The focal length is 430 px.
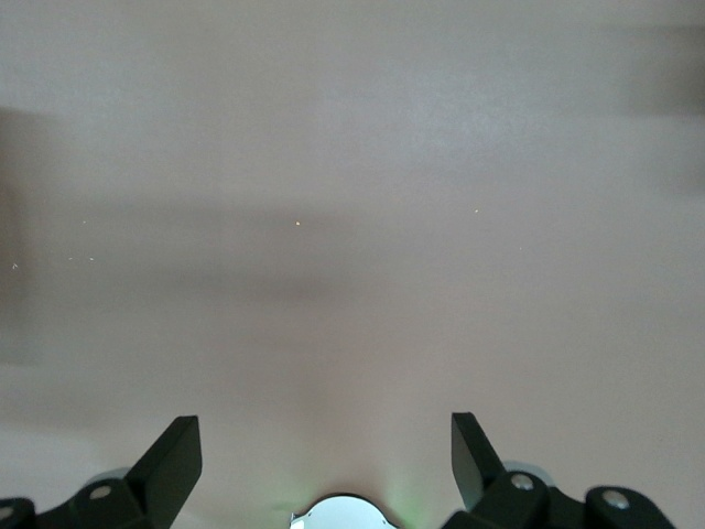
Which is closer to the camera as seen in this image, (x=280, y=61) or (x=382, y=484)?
(x=280, y=61)

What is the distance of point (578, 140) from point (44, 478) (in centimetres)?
100.7

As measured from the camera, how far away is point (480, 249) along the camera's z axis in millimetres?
595

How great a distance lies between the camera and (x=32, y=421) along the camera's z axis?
708 millimetres

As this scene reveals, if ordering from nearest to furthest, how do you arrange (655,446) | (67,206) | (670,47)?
1. (670,47)
2. (67,206)
3. (655,446)

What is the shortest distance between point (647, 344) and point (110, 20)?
2.825 ft

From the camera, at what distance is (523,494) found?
0.10 metres

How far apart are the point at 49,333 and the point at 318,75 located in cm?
57.2

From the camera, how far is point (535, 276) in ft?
1.97

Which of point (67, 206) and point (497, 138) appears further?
point (67, 206)

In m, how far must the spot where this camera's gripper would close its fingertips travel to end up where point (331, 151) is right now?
0.46

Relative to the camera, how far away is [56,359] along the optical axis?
0.68 meters

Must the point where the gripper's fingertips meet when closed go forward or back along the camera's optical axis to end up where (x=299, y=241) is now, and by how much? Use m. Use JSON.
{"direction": "forward", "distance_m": 0.442}

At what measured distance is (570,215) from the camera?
0.58 m

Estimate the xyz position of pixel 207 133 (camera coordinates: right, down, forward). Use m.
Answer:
(-0.200, -0.179, 0.575)

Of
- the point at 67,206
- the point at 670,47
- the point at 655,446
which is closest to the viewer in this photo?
the point at 670,47

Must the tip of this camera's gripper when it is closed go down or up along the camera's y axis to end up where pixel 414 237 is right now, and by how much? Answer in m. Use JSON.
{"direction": "up", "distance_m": 0.100}

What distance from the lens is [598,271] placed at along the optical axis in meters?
0.59

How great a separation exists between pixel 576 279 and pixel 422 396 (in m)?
0.28

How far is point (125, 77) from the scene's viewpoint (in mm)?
562

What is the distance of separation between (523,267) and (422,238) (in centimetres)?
14.9

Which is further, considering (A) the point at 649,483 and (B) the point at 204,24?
(A) the point at 649,483

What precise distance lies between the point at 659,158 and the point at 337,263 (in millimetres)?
449

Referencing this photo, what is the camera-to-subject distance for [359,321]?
0.63m

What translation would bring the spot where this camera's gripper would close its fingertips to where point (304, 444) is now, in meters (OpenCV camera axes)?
(-0.072, 0.230, 0.526)

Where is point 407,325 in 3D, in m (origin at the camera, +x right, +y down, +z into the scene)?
(0.076, 0.087, 0.629)

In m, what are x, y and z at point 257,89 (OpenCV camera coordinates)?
(-0.129, -0.232, 0.558)
